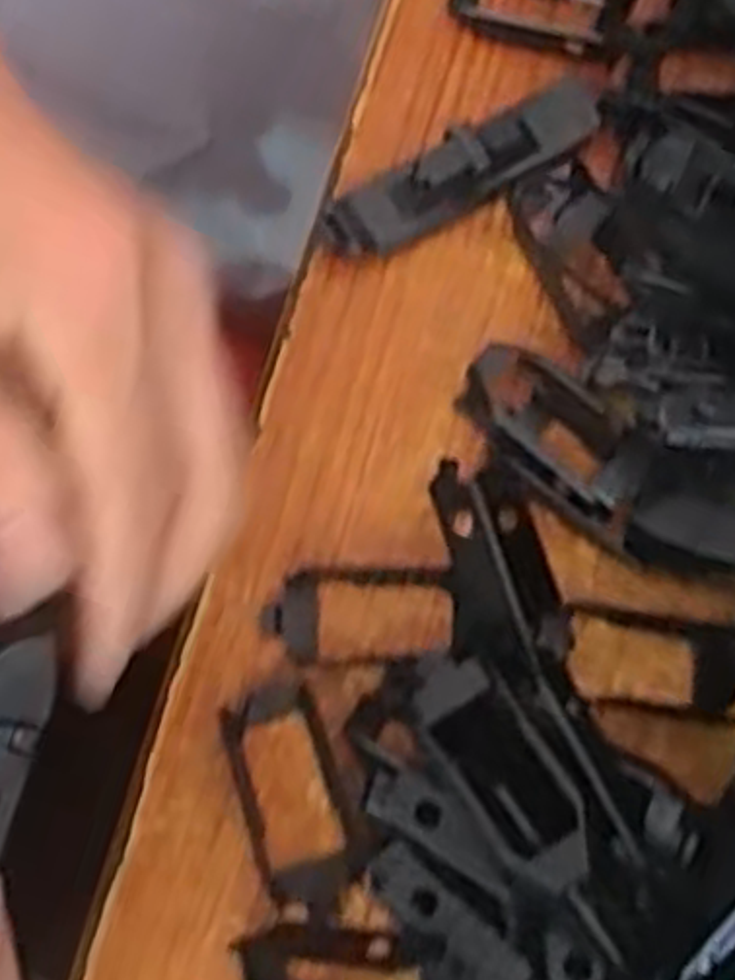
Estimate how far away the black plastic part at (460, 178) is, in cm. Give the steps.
Opposite edges: (329, 250), (594, 93)
Physical size ≈ 7.7 cm
Apparent size = √((594 - 329)² + (250 - 93)²) = 308 px
Focal length ≈ 1210 px
Depth = focal length · physical size / apparent size = 1210 · 7.7 / 308 = 30.2 cm
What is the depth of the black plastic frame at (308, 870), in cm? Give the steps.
Opposite edges: (248, 689), (336, 912)
Physical size ≈ 5.4 cm
Apparent size = √((336 - 248)² + (912 - 689)²) = 240 px
Depth = focal length · physical size / apparent size = 1210 · 5.4 / 240 = 27.2 cm
